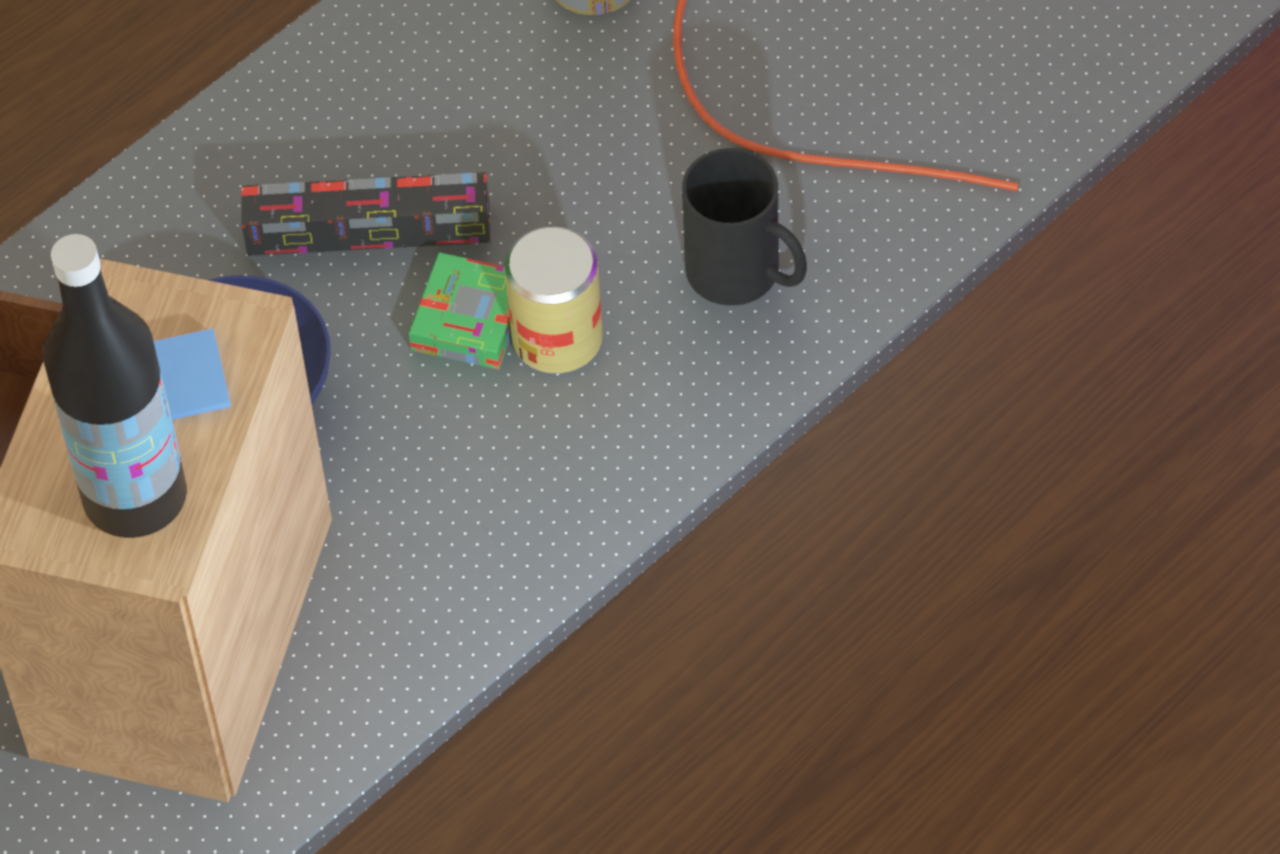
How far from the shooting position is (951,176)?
139.26 inches

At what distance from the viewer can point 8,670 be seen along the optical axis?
315.5 centimetres

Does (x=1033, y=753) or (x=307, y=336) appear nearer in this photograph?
(x=307, y=336)

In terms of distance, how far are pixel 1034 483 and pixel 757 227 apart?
1147mm

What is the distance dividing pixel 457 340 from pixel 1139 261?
4.519 ft

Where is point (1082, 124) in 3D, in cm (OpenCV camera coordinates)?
(37.2, -25.4, 356.8)

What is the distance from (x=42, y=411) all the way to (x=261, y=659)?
0.949 ft

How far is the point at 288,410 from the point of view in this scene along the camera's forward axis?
317.4 cm

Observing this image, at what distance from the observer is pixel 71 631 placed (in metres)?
3.074

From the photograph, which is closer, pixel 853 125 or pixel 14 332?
pixel 14 332

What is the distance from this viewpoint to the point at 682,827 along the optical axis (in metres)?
4.272

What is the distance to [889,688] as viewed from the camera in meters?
4.350

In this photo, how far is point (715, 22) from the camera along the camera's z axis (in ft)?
11.938

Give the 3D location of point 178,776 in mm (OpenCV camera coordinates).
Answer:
(-352, 266, 3233)

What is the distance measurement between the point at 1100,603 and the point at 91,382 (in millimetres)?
1768

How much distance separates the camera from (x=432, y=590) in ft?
10.973

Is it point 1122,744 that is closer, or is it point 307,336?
point 307,336
